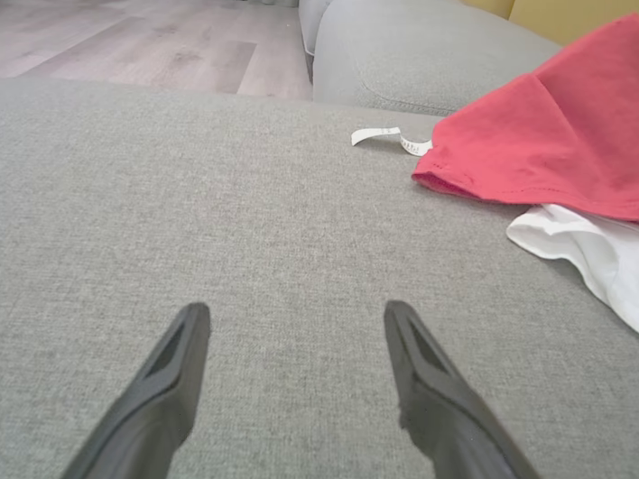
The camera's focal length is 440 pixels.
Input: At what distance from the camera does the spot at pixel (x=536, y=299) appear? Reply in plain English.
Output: Estimated at 8.0 inches.
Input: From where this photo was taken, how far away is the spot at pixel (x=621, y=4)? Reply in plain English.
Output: Depth: 39.3 inches.
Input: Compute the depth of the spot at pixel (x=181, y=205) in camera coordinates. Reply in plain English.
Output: About 8.9 inches.
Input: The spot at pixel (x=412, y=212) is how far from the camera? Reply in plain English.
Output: Looks like 9.7 inches.
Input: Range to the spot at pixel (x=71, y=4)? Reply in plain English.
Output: 97.9 inches from the camera.
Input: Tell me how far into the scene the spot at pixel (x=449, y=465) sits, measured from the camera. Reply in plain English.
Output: It's 2.8 inches away.
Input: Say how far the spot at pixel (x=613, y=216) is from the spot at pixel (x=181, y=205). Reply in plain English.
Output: That's roughly 9.1 inches.
